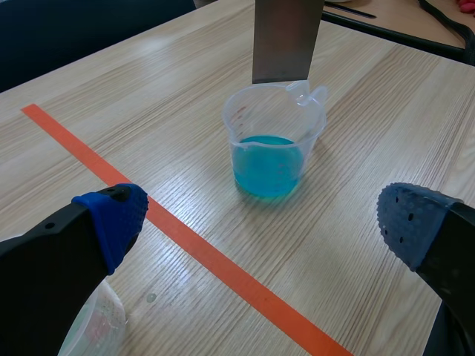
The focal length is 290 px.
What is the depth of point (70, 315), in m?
0.082
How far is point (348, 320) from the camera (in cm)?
23.3
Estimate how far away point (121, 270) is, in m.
0.259
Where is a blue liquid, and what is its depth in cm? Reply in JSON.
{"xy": [266, 170], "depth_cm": 27.6}
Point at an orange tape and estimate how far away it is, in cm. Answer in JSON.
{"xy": [280, 314], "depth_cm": 23.6}
